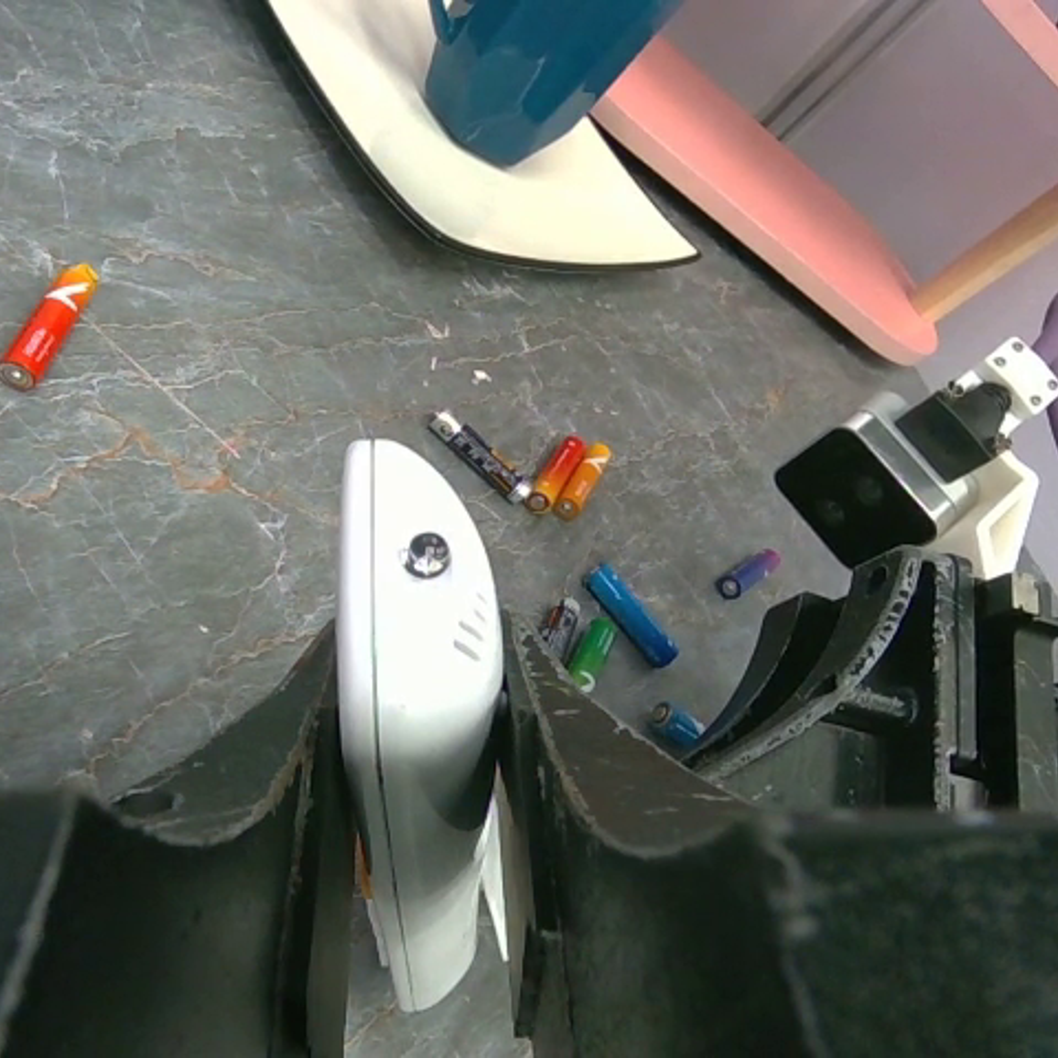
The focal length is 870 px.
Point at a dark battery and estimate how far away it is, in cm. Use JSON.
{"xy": [512, 486], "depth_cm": 30.8}
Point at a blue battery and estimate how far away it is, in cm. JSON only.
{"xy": [605, 585], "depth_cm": 30.8}
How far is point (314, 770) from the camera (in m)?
0.087
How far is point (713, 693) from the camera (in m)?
0.326
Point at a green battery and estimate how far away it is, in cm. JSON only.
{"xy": [591, 651], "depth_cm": 28.4}
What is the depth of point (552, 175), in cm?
44.3
